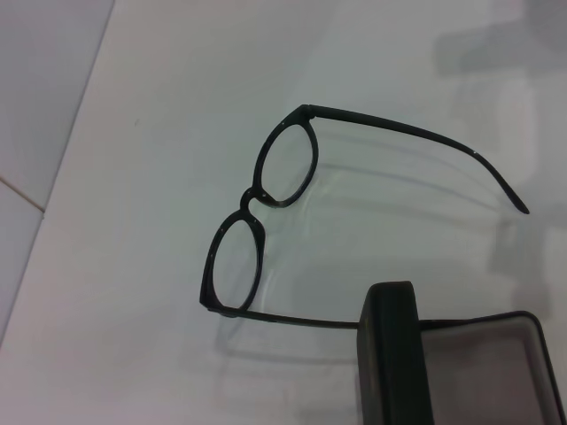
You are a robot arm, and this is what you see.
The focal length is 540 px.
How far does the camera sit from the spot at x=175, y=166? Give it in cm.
45.0 centimetres.
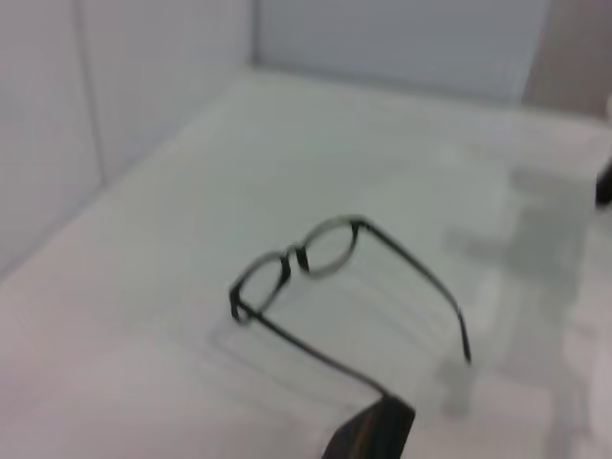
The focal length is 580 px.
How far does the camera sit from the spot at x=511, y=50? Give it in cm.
78.2 centimetres.
